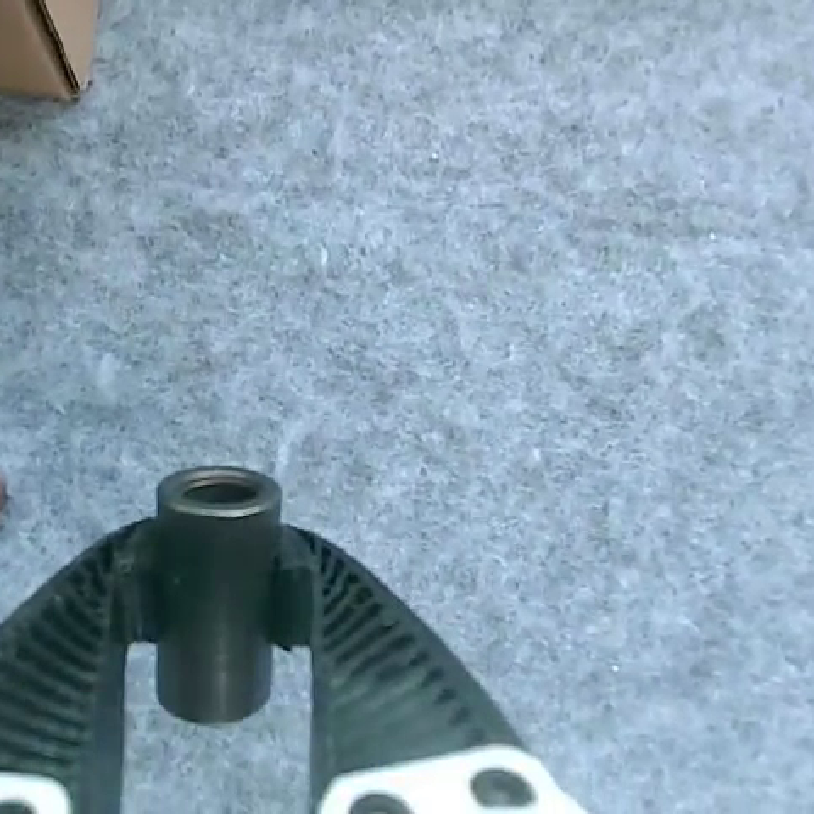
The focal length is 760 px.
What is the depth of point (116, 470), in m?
0.165
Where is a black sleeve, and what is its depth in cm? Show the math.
Location: (216, 652)
Endpoints: (206, 723), (220, 467)
Size in the image = √((220 − 206)² + (723 − 467)²) = 256 px
Actual size ≈ 4.0 cm
Distance = focal length × actual size ÷ size in the image = 760 × 4.0 ÷ 256 = 11.9 cm
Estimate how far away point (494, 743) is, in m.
0.082
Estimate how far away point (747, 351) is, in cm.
16.8
